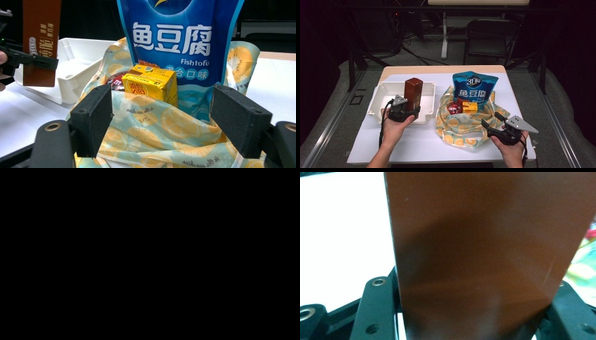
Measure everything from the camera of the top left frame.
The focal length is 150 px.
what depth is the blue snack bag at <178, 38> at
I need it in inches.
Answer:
7.8
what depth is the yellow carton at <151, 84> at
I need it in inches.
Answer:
7.1
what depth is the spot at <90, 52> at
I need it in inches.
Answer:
19.4
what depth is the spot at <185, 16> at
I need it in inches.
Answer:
7.3
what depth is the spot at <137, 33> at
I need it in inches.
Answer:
8.9
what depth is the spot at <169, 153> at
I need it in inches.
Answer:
6.2
